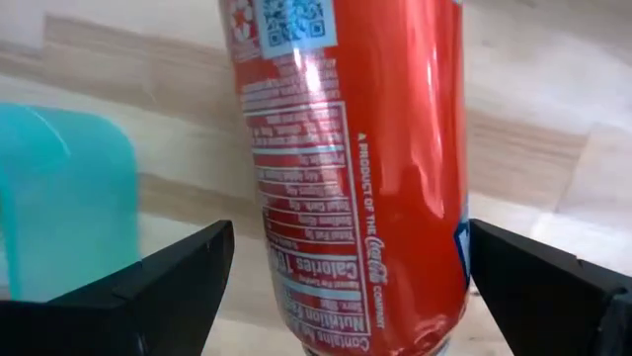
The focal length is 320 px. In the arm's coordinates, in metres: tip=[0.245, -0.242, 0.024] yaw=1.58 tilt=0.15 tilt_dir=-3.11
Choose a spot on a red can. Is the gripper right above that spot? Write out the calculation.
Red can: at (360, 169)
Spot straight below the gripper: (353, 233)
Offset right in the image ≈ -0.002 m
Offset up in the image ≈ 0.027 m
Image right, in the arm's axes = (cos(yaw), sin(yaw)) = (cos(1.58), sin(1.58)) = (-0.009, 1.000)
Image up, in the arm's axes = (-sin(yaw), cos(yaw)) = (-1.000, -0.009)
Move = offset right * image right + offset up * image up = -0.002 * (-0.009, 1.000) + 0.027 * (-1.000, -0.009) = (-0.027, -0.002) m
New position = tip + move = (0.245, -0.242) + (-0.027, -0.002) = (0.218, -0.244) m
Distance to move = sqrt((-0.027)^2 + (-0.002)^2) = 0.027 m
Lined up (within 0.02 m)? 0.027 >= 0.02, so no
